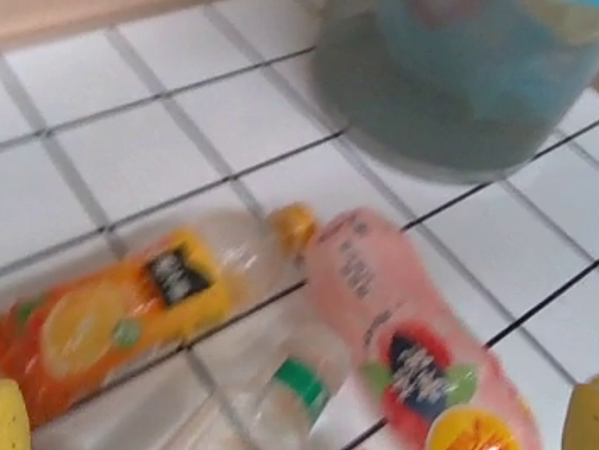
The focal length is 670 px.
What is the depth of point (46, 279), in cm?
40.8
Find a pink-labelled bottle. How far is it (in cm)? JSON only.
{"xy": [452, 408], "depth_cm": 33.5}
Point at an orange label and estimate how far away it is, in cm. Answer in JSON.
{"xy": [471, 445], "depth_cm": 32.5}
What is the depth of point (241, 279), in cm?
38.0
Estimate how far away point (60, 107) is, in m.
0.510
